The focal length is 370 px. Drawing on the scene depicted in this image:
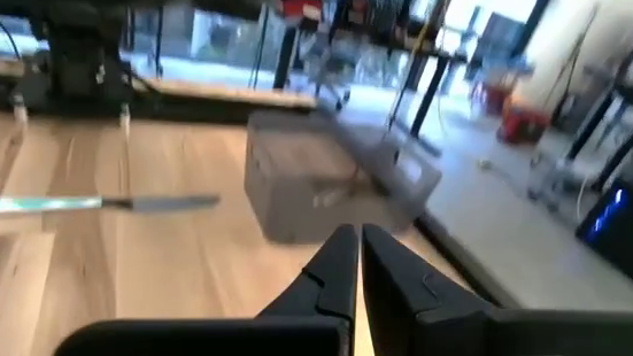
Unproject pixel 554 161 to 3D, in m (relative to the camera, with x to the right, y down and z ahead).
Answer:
(2.318, -0.162, 3.558)

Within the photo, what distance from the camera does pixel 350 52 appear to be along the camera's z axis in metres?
3.433

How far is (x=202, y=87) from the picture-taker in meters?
0.655

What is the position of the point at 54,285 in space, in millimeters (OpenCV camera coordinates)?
(-185, 76, 266)

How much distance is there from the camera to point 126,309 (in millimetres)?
264

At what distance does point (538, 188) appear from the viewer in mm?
3082

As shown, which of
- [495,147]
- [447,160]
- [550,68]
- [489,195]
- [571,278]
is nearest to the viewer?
[571,278]

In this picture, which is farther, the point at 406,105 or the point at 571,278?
the point at 406,105

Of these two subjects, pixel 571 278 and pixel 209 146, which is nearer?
pixel 209 146

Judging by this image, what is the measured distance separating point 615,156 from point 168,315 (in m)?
3.447

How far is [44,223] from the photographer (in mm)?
312

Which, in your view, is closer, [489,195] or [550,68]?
[489,195]

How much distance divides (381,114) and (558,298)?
2242mm

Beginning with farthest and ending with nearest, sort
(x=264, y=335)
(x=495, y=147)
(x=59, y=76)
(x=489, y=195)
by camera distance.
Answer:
1. (x=495, y=147)
2. (x=489, y=195)
3. (x=59, y=76)
4. (x=264, y=335)

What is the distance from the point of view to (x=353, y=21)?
2120 millimetres

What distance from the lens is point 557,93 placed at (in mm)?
4927

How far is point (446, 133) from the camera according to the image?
374.0 cm

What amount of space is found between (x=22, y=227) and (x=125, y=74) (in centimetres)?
29.0

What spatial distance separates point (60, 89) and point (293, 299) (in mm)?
514

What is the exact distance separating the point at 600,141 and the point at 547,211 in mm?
1351

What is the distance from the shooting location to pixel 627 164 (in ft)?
8.372

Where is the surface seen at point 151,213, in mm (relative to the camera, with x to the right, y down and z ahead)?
(-157, 33, 356)

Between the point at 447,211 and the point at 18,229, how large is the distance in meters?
2.350
